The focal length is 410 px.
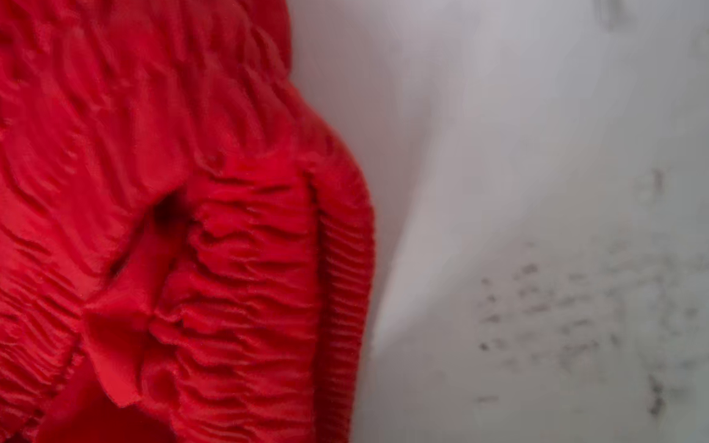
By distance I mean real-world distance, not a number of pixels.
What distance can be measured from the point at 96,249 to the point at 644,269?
0.105 m

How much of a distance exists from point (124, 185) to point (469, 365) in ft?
0.259

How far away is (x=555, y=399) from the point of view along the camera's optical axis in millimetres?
83

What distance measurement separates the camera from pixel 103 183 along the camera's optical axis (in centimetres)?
7.7

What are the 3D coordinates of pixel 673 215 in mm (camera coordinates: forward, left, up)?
(77, -53, 0)

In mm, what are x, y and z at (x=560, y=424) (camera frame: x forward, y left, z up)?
(82, -39, -37)

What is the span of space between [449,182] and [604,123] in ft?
0.090

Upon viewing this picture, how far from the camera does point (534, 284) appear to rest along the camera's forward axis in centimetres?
8.5

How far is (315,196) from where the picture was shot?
0.287ft

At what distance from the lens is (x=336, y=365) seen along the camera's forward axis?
9.4cm

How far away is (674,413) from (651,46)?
0.059m

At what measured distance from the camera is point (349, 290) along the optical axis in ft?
0.302

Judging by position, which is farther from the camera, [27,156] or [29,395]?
[29,395]

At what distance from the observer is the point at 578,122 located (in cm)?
8.2

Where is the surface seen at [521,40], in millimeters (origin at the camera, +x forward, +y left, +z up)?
(86, -31, 31)

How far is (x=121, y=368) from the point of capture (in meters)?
0.087

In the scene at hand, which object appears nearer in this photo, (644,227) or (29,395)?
(644,227)

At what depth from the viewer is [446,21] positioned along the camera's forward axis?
0.296ft

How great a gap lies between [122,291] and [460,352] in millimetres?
75

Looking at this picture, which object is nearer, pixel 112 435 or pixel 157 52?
pixel 157 52

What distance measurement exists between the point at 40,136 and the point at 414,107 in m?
0.077
